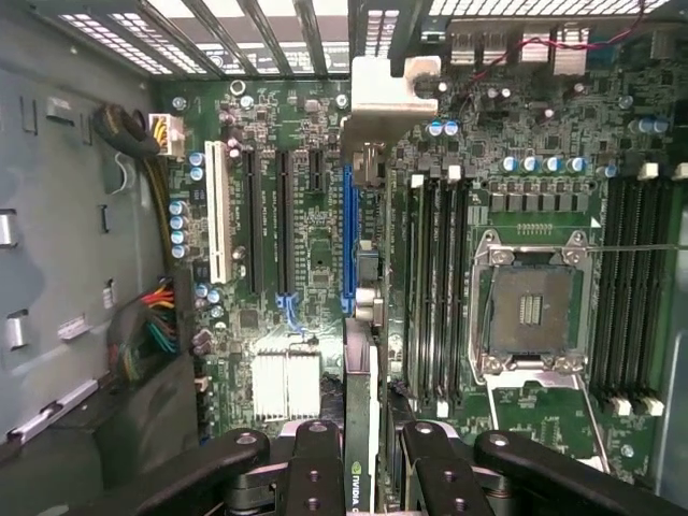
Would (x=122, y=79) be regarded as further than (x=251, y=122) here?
No

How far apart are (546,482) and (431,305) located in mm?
189

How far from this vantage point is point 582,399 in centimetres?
28.0

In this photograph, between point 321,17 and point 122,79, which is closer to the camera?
point 321,17

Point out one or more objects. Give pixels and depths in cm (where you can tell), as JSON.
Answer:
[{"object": "gpu", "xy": [363, 356]}, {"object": "motherboard", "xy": [538, 161], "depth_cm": 26.0}]

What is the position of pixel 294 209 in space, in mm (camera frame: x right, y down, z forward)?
(-31, -34, 267)

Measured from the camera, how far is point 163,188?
0.867ft

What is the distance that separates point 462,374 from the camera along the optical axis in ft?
0.918

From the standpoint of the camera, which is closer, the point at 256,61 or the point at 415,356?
the point at 256,61

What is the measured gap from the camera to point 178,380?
24.4 cm

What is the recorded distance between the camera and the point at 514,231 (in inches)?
10.48

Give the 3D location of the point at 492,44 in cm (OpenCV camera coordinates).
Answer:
(8.4, -12.3, 23.5)

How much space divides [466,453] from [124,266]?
0.672ft

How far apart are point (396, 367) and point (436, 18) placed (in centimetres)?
20.4

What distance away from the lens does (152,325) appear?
23.7 centimetres

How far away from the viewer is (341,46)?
0.207m

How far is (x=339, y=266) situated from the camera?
0.272 metres

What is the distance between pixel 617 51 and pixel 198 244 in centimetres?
27.9
